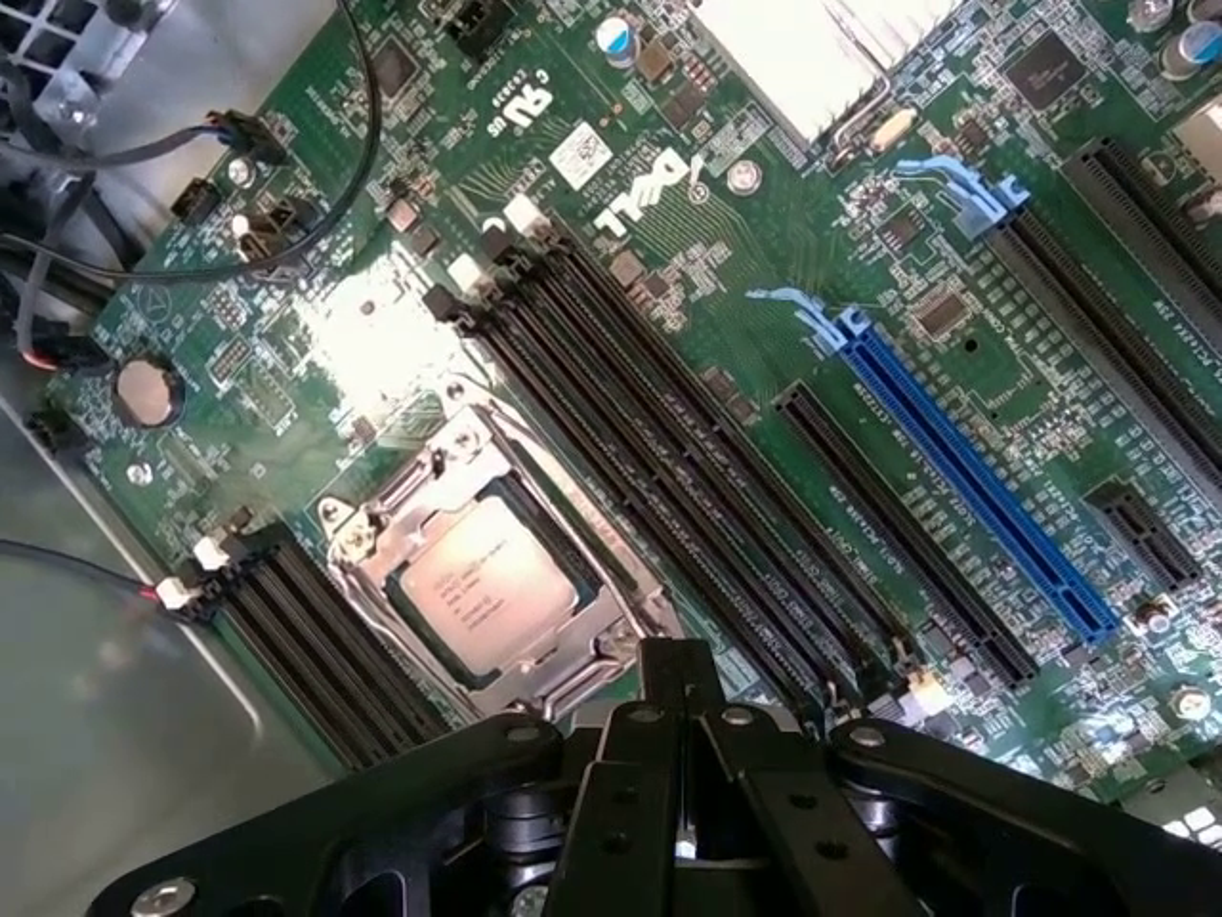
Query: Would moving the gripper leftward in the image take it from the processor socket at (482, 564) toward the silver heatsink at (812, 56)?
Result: no
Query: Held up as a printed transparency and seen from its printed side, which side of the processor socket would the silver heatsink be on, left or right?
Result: right
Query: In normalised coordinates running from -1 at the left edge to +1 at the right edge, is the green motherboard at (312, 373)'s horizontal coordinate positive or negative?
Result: negative
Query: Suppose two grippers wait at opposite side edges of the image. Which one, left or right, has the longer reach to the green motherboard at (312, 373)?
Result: right
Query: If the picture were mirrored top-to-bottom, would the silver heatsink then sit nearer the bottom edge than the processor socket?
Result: yes
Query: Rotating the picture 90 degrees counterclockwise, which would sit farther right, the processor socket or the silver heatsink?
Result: the processor socket
